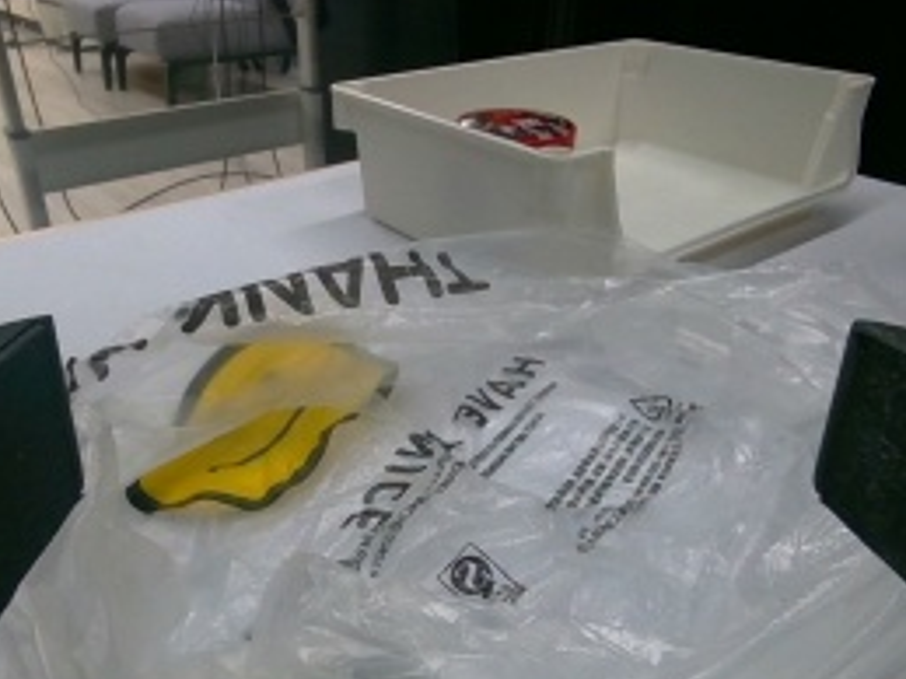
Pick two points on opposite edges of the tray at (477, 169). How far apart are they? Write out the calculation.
Physical size ≈ 34.4 cm
Opposite edges: (338, 123), (854, 165)
Size in the image = √((854 - 338)² + (165 - 123)²) = 518 px
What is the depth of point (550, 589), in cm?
21.1
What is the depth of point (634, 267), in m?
0.349
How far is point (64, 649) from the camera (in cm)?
19.4
